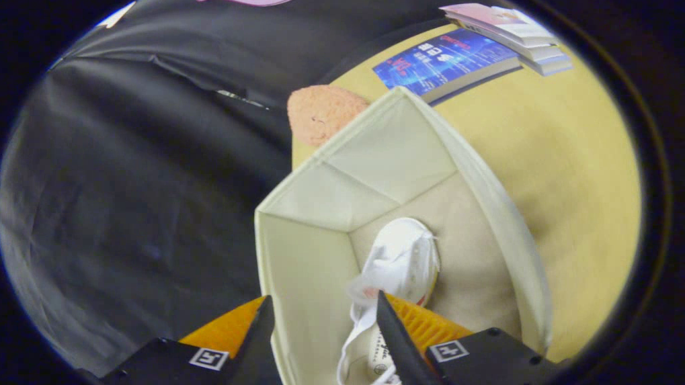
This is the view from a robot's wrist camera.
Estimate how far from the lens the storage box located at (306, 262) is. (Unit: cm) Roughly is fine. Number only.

22

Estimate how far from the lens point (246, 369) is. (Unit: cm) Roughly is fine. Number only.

6

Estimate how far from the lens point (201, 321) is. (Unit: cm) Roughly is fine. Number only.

31

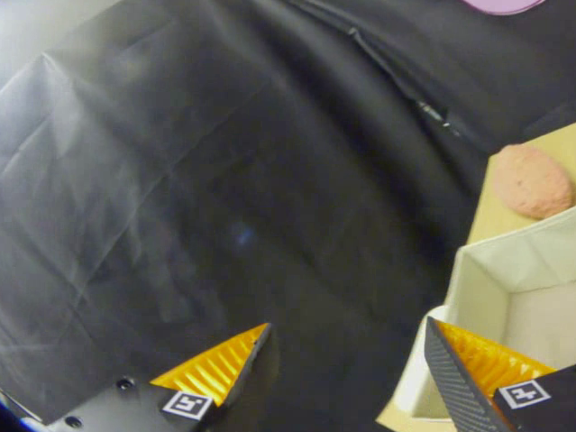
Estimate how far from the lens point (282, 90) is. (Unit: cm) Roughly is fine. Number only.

65

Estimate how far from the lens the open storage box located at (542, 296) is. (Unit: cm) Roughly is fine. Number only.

29

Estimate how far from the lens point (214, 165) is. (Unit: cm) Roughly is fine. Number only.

58

